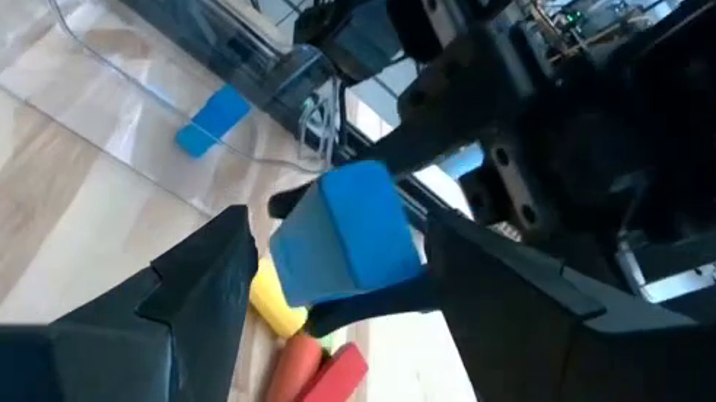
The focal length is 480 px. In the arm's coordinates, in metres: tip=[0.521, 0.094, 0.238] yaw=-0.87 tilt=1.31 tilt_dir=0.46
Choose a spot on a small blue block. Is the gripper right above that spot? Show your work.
Small blue block: at (226, 107)
Going straight down, the gripper lands at: (347, 227)
Offset right in the image ≈ 0.045 m (measured parallel to the ground, though from here the point appears left of the landing spot)
Offset up in the image ≈ 0.253 m
Image right, in the arm's axes = (cos(yaw), sin(yaw)) = (cos(-0.87), sin(-0.87)) = (0.645, -0.764)
Image up, in the arm's axes = (-sin(yaw), cos(yaw)) = (0.764, 0.645)
Move = offset right × image right + offset up × image up = 0.045 × (0.645, -0.764) + 0.253 × (0.764, 0.645) = (0.222, 0.129) m
New position = tip + move = (0.521, 0.094) + (0.222, 0.129) = (0.743, 0.223) m
Length of the move = √(0.222² + 0.129²) = 0.257 m
Lined up (within 0.02 m)? 0.257 ≥ 0.02, so no
